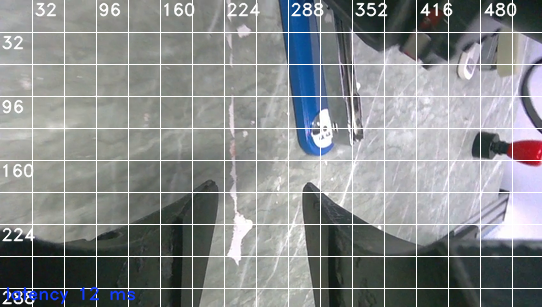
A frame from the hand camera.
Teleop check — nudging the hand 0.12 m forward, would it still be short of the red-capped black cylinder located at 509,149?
Yes
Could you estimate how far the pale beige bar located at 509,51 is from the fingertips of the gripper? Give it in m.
0.324 m
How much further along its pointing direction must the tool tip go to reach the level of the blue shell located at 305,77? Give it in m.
0.074 m
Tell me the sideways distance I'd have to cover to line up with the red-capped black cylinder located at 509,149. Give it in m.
Right by 0.343 m
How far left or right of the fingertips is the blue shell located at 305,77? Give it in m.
Right by 0.029 m
